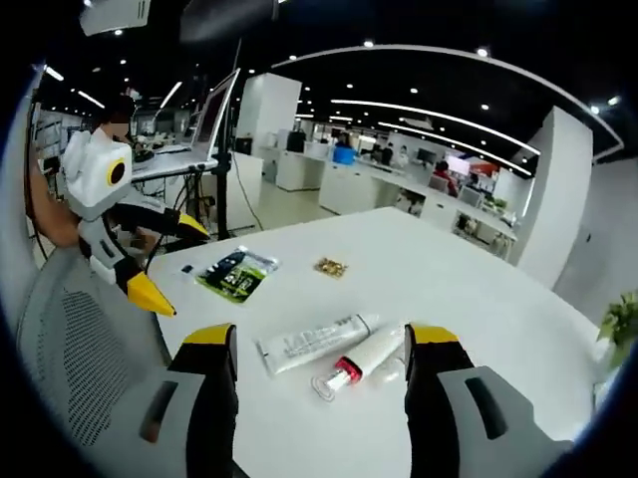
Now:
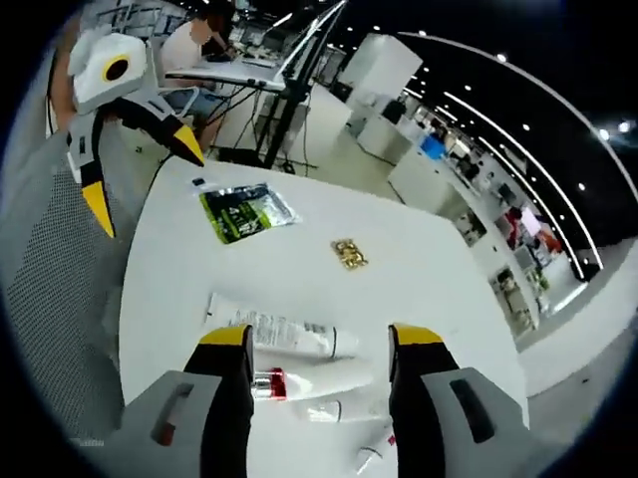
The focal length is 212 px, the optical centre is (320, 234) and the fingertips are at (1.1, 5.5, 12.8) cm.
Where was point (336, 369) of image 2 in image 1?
[379, 337]
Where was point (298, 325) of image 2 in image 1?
[333, 326]
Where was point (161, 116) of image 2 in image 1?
[160, 210]
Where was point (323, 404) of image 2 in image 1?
[391, 367]
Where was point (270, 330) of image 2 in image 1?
[318, 339]
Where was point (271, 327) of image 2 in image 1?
[317, 337]
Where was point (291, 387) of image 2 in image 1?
[361, 366]
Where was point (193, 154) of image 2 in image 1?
[201, 232]
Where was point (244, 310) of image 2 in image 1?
[288, 337]
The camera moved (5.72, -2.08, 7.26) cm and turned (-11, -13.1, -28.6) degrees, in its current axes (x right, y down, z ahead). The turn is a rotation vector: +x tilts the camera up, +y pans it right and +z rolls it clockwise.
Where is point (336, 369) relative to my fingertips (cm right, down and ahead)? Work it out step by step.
Same point in image 1: (379, 337)
Lens distortion: too large to triangulate
Depth by eye ≈ 20.7 cm
Right of the camera ≈ 1.8 cm
Down from the camera ≈ 15.6 cm
From the fingertips = (right, down, depth) - fingertips = (1.8, 15.6, 20.7) - (1.1, 5.5, 12.8) = (0.7, 10.1, 7.9) cm
Would closing now pinch that exact spot? no
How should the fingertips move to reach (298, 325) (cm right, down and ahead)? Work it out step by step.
Same point in image 1: (333, 326)
Lens distortion: small
With the camera's turn undone = (333, 326) rotated by (11, 13.1, 28.6) degrees = (344, 290)
Disparity in x = 344 - 298 = 46 px
Pixels from centre = 344 - 320 = 24 px
Depth = (focal length * move right - pixels from centre * move ahead) / disparity = (212 * 5.72 - 24 * 7.26) / 46 = (1212.64 - 174.24) / 46 = 1038.4 / 46 = 22.6 cm
Right of the camera ≈ -2.6 cm
Down from the camera ≈ 10.4 cm
From the fingertips = (right, down, depth) - fingertips = (-2.6, 10.4, 22.6) - (1.1, 5.5, 12.8) = (-3.7, 4.9, 9.8) cm
Would closing now pinch that exact spot? no
